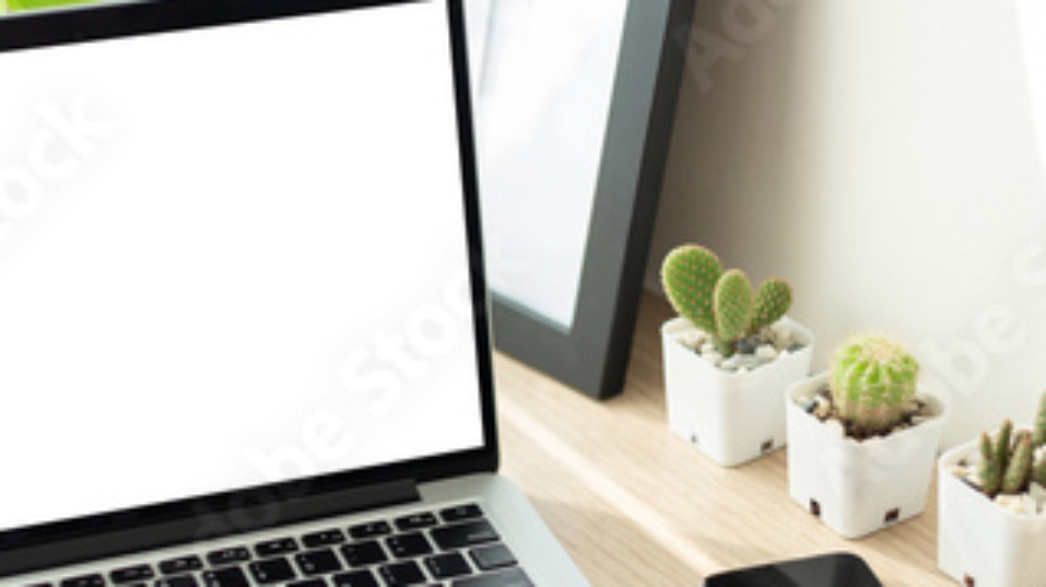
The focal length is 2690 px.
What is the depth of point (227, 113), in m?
1.017
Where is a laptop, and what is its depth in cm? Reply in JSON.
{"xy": [136, 404], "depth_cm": 102.3}
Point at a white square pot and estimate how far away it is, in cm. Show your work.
Pixel: (860, 467)
Opposite edges: (791, 447), (929, 486)
Size in the image = sqrt((929 - 791)**2 + (486 - 447)**2) = 143 px
True size ~ 5.7 cm
Depth = focal length * true size / size in the image = 2690 * 5.7 / 143 = 107.2 cm
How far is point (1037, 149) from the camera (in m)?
1.050
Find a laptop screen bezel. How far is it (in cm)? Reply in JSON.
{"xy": [40, 37], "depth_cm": 99.2}
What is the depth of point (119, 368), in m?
1.022
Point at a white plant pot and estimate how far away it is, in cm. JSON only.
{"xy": [1014, 539], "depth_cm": 101.4}
